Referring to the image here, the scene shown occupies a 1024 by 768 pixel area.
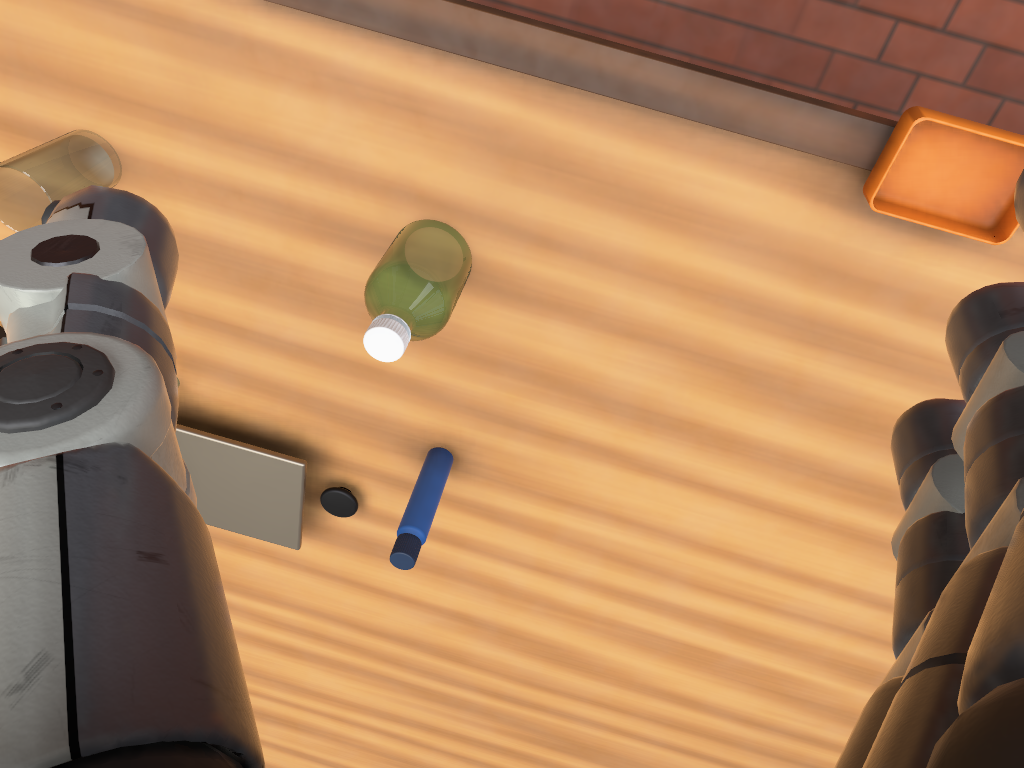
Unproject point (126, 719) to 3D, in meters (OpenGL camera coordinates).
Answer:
(-0.034, -0.029, -0.066)

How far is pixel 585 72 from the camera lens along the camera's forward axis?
0.486 meters

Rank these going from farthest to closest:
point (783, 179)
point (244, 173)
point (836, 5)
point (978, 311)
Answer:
point (836, 5), point (244, 173), point (783, 179), point (978, 311)

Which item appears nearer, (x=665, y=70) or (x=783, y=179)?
(x=665, y=70)

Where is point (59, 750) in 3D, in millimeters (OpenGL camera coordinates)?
(-38, -30, -63)

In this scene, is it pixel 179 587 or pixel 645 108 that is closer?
pixel 179 587

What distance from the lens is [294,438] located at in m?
0.745

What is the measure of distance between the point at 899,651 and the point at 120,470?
0.127 meters

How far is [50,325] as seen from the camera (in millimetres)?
117

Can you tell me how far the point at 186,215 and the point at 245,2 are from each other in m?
0.182

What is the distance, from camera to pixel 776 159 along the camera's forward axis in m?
0.510

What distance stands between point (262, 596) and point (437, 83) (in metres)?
0.658

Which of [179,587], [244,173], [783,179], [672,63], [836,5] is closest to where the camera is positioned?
[179,587]

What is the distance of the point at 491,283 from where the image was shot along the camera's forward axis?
60.4 centimetres

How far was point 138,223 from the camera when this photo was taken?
0.480 ft

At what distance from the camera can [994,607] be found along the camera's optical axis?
0.060 meters

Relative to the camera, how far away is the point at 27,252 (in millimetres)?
129

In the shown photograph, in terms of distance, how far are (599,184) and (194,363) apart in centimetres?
41.7

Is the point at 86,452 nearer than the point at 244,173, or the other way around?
the point at 86,452

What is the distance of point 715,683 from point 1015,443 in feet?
2.734

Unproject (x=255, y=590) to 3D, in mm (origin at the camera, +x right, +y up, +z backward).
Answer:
(-308, -248, -908)

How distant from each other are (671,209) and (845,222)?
0.393 feet

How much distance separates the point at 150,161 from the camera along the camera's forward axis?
591 millimetres
